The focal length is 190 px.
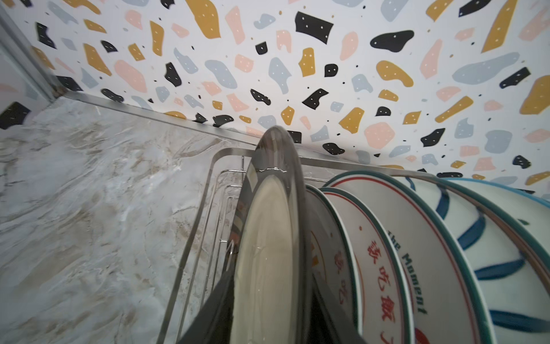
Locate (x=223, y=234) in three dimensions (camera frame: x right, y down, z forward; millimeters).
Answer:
(-72, 91, 291)

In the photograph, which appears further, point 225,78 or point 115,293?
point 225,78

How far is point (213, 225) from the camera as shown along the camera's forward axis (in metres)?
0.30

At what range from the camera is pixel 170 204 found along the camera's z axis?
12.05 inches

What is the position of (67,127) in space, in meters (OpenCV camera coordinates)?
(-0.381, -0.075, 0.361)

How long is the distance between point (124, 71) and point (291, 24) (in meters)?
0.33

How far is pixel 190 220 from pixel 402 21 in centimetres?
39.0

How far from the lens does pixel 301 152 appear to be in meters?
0.42

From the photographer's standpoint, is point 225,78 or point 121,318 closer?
point 121,318

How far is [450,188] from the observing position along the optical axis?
15.0 cm

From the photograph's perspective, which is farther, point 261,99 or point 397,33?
point 261,99

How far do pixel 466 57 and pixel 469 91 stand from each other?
0.06 meters

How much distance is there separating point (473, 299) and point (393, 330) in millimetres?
42

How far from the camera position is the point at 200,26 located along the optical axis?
294mm

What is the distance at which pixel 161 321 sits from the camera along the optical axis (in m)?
0.23

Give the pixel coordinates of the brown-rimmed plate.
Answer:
(268, 232)

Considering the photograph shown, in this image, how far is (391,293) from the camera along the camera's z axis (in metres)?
0.11

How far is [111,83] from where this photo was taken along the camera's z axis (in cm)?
40.2
